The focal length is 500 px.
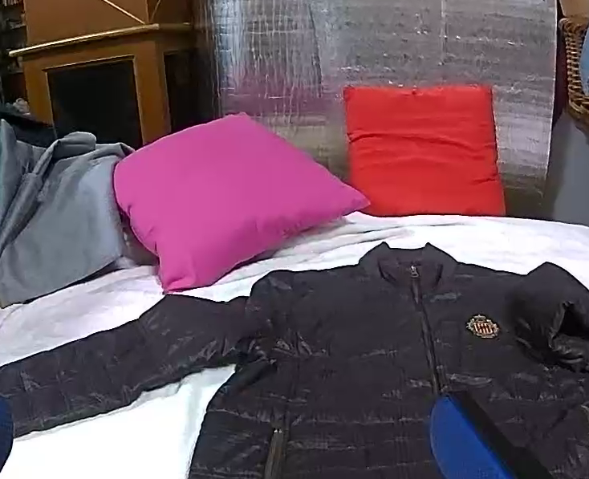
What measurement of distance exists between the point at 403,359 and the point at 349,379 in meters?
0.075

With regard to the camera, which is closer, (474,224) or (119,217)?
(119,217)

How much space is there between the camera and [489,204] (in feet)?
3.775

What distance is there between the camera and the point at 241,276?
0.831 metres

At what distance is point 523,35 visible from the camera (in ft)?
3.792

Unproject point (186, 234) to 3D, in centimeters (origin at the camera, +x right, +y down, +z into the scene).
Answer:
(-18.1, -0.8, 81.6)

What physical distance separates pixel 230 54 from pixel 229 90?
0.344 ft

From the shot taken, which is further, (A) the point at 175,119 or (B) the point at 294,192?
(A) the point at 175,119

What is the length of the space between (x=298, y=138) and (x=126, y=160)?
0.601m

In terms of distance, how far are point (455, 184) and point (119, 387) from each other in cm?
90.7

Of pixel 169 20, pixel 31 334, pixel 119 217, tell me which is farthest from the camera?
pixel 169 20

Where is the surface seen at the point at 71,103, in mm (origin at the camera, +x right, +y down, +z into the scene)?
(-602, -383, 1221)

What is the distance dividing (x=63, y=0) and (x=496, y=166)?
1.207 metres

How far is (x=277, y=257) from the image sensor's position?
90.7 cm

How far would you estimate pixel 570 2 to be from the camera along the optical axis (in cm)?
93.3

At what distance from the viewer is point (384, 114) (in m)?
1.260

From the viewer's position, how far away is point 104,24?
111.1 centimetres

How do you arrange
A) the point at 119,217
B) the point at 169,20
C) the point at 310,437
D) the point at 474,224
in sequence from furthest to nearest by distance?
the point at 169,20, the point at 474,224, the point at 119,217, the point at 310,437

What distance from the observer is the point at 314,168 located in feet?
3.105

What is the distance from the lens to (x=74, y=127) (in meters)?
1.253

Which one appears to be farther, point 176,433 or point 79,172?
point 79,172

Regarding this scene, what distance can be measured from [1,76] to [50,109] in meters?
4.245

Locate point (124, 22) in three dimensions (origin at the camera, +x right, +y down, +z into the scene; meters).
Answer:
(-0.410, -0.554, 1.109)
